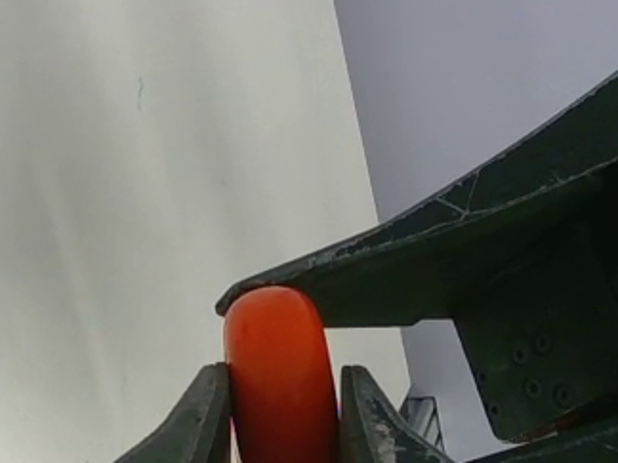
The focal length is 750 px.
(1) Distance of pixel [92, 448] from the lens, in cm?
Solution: 27.8 centimeters
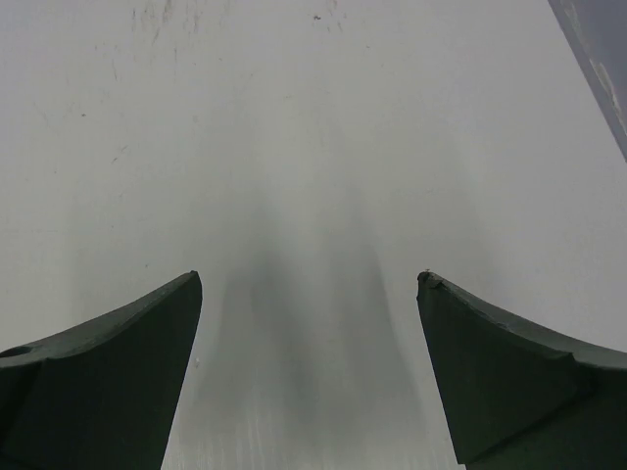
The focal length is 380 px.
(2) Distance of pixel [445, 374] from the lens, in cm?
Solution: 12.0 centimeters
